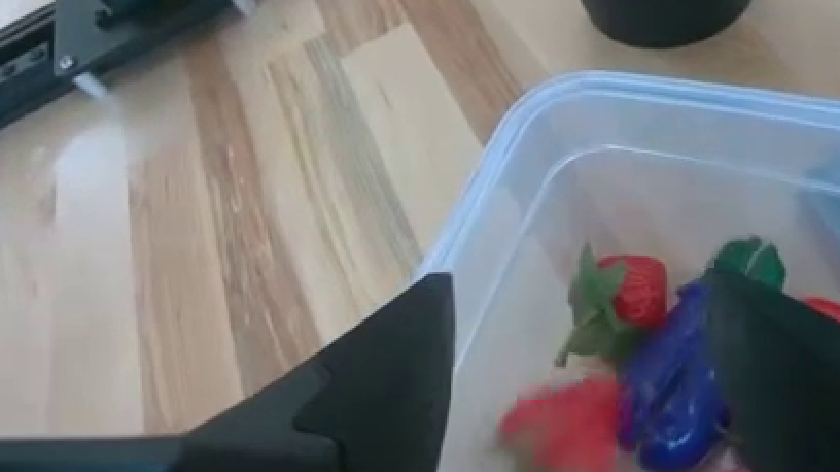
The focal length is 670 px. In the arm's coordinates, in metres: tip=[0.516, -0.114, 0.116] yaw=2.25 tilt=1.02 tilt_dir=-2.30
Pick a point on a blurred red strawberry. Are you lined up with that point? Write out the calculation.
Blurred red strawberry: pixel (563, 423)
Spot straight below the gripper: (646, 450)
Gap right in the image ≈ -0.024 m
Gap up in the image ≈ 0.010 m
Image right, in the arm's axes = (cos(yaw), sin(yaw)) = (cos(2.25), sin(2.25)) = (-0.628, 0.778)
Image up, in the arm's axes = (-sin(yaw), cos(yaw)) = (-0.778, -0.628)
Move = gap right * image right + gap up * image up = -0.024 * (-0.628, 0.778) + 0.010 * (-0.778, -0.628) = (0.007, -0.025) m
New position = tip + move = (0.516, -0.114) + (0.007, -0.025) = (0.523, -0.139) m
Length of the move = sqrt(0.007^2 + (-0.025)^2) = 0.026 m
Lined up (within 0.02 m)? 0.026 >= 0.02, so no
